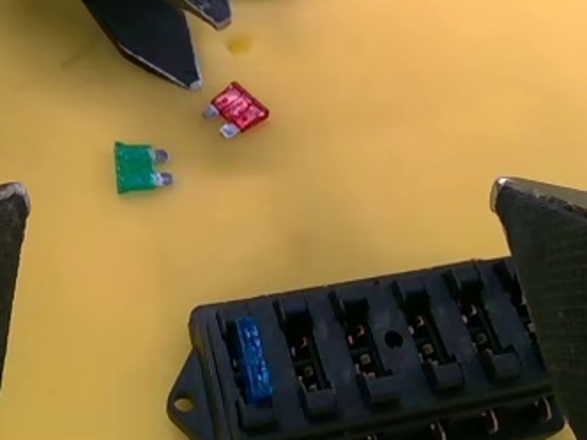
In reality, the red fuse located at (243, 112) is 1.8cm wide.
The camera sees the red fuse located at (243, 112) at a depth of 25.5cm.
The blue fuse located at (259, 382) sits 17.4cm from the camera.
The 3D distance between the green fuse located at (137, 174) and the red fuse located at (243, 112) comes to 4.8cm.
